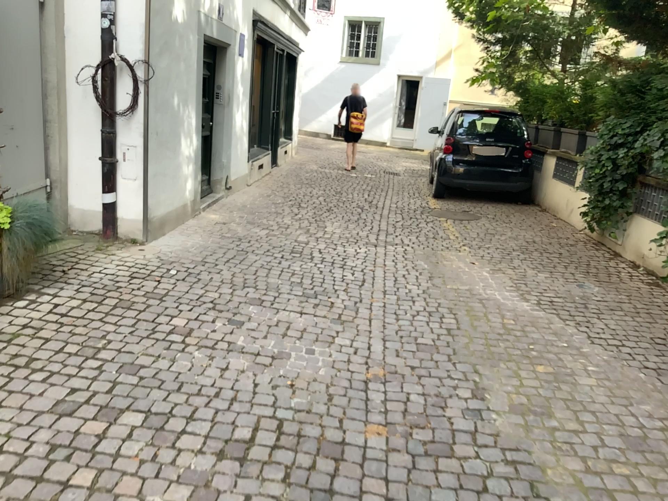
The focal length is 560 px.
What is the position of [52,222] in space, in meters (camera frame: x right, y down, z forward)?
(-1.73, -0.18, 3.49)

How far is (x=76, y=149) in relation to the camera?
473cm

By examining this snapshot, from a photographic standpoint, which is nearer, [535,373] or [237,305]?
[535,373]

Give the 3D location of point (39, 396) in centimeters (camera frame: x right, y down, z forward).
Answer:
(-127, 64, 246)

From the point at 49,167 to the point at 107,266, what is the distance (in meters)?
1.06

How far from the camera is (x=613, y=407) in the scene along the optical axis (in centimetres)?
285

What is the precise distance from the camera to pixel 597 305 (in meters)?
4.44

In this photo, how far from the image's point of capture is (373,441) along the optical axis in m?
2.43

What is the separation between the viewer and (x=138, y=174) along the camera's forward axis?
4.70 m

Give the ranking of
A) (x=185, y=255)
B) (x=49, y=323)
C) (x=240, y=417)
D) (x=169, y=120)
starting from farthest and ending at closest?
1. (x=169, y=120)
2. (x=185, y=255)
3. (x=49, y=323)
4. (x=240, y=417)

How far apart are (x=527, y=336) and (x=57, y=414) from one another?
2805 millimetres

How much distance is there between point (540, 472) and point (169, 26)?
4265 mm

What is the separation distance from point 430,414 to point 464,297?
1915 mm

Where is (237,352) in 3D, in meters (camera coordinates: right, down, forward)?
(-0.50, 0.56, 3.08)

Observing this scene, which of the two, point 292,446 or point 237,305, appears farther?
point 237,305

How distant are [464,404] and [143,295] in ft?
7.12

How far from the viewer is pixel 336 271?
4.79 metres

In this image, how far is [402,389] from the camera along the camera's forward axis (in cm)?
290

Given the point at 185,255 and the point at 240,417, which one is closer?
the point at 240,417

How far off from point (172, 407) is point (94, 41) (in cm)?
338

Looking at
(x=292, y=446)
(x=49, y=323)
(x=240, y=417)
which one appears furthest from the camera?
(x=49, y=323)

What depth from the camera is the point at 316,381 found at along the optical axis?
2881 millimetres

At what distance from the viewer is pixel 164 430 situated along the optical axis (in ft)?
7.61
